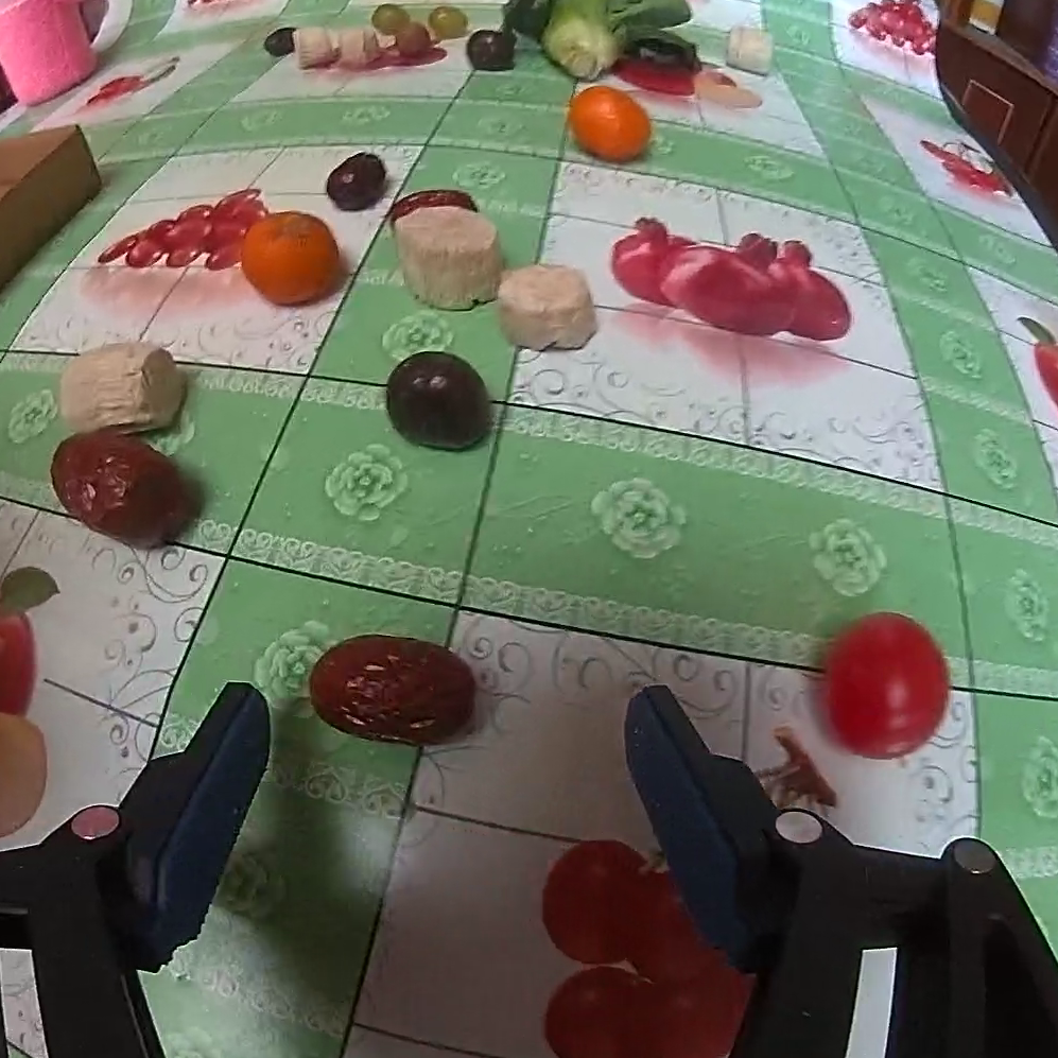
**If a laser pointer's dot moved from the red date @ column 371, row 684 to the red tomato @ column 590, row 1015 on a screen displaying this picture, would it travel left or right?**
right

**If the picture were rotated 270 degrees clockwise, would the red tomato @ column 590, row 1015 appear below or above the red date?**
above

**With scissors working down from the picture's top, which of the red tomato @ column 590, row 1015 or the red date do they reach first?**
the red date

